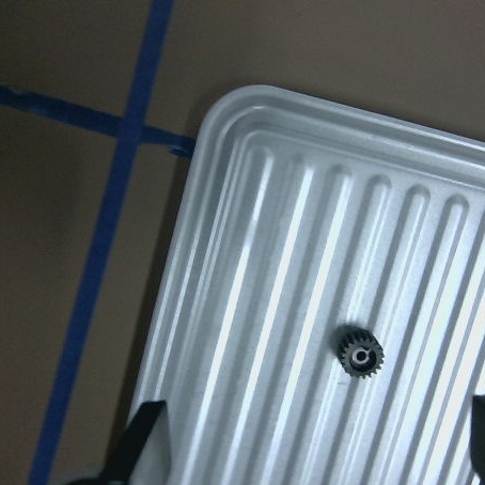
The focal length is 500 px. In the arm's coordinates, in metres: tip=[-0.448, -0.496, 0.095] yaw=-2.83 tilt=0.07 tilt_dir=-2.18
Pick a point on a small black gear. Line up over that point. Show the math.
Small black gear: pixel (359, 350)
Going straight down, the gripper lands at: (293, 333)
Error right in the picture ≈ 0.032 m
Error up in the picture ≈ -0.008 m
Picture right, in the arm's axes = (cos(yaw), sin(yaw)) = (cos(-2.83), sin(-2.83)) = (-0.952, -0.307)
Picture up, in the arm's axes = (-sin(yaw), cos(yaw)) = (0.307, -0.952)
Move = error right * picture right + error up * picture up = 0.032 * (-0.952, -0.307) + (-0.008) * (0.307, -0.952) = (-0.033, -0.002) m
Target = tip + move = (-0.448, -0.496) + (-0.033, -0.002) = (-0.481, -0.498) m
Length of the move = sqrt((-0.033)^2 + (-0.002)^2) = 0.033 m
Lined up already (within 0.02 m)? 0.033 >= 0.02, so no
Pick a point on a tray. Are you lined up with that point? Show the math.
Tray: pixel (331, 215)
Going straight down, the gripper lands at: (293, 333)
Error right in the picture ≈ 0.020 m
Error up in the picture ≈ 0.059 m
Picture right, in the arm's axes = (cos(yaw), sin(yaw)) = (cos(-2.83), sin(-2.83)) = (-0.952, -0.307)
Picture up, in the arm's axes = (-sin(yaw), cos(yaw)) = (0.307, -0.952)
Move = error right * picture right + error up * picture up = 0.020 * (-0.952, -0.307) + 0.059 * (0.307, -0.952) = (-0.001, -0.062) m
Target = tip + move = (-0.448, -0.496) + (-0.001, -0.062) = (-0.449, -0.558) m
Length of the move = sqrt((-0.001)^2 + (-0.062)^2) = 0.062 m
Lined up (within 0.02 m)? 0.062 >= 0.02, so no
